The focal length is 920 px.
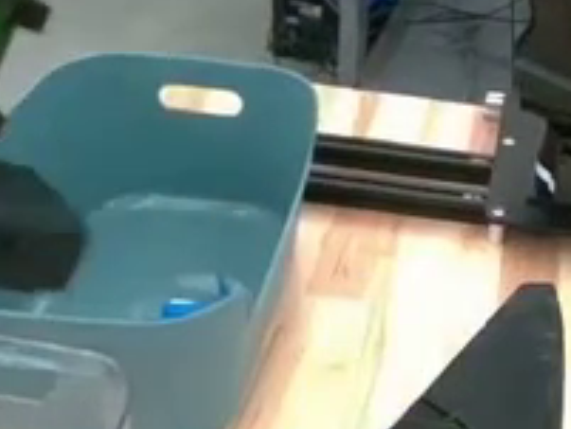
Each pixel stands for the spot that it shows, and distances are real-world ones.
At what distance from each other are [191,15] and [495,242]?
236.3 cm

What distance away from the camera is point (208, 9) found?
2964mm

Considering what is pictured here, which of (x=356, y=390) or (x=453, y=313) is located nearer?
(x=356, y=390)

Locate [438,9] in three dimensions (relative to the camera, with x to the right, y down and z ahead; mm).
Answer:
(437, -585, 2584)

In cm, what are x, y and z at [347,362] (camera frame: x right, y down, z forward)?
(4.2, 9.4, 59.7)

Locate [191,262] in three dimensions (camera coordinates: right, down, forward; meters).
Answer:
(-0.062, 0.033, 0.686)

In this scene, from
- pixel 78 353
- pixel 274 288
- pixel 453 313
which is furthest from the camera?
pixel 453 313

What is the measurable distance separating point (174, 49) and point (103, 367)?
235.1 centimetres

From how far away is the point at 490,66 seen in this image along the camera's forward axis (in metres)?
2.349

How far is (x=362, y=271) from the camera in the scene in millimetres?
668

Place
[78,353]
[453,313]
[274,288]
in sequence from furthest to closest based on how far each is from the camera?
[453,313] → [274,288] → [78,353]

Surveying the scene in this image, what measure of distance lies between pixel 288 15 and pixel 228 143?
1919mm

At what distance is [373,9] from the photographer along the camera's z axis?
2.363 meters

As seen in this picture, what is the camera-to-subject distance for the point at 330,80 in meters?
2.521

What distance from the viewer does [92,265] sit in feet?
2.239

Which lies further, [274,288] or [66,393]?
[274,288]

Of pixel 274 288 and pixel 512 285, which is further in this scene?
pixel 512 285

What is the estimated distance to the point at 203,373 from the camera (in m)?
0.498

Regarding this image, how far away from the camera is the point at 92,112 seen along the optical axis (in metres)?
0.688

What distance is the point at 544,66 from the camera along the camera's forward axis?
0.620 m

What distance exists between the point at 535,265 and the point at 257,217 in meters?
0.210

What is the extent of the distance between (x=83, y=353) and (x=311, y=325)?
19.5 centimetres

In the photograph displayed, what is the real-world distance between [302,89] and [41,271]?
0.381 meters
